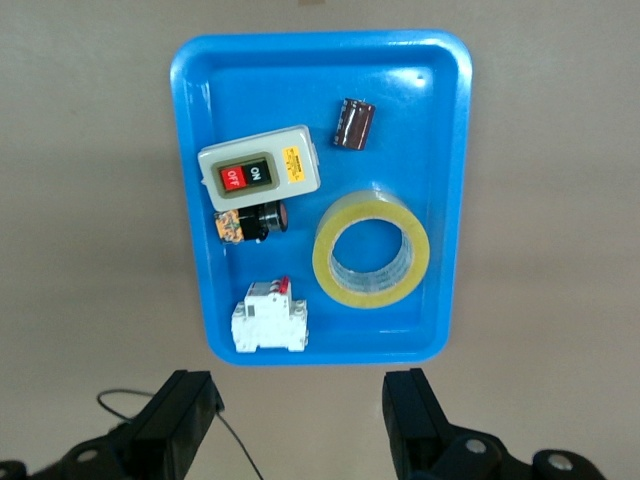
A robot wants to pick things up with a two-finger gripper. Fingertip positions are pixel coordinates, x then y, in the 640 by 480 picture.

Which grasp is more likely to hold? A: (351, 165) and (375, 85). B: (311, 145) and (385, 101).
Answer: A

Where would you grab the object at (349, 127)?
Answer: [[327, 117], [379, 131]]

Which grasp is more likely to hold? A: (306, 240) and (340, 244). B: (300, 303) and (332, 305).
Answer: A

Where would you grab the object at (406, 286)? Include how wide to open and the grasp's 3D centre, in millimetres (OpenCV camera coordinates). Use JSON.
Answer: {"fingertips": [[392, 238], [431, 226]], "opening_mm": 40, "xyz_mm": [90, -12, 393]}

